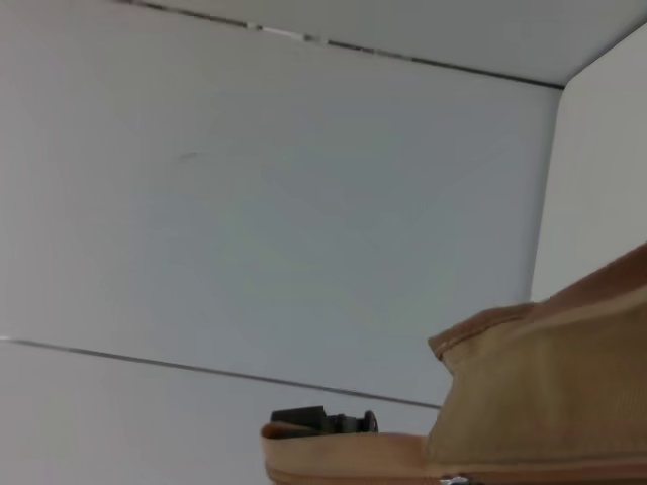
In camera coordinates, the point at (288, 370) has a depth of 698 mm.
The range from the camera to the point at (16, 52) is 692 mm.
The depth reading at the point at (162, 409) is 679 mm.
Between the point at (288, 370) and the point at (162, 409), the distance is 144 mm.
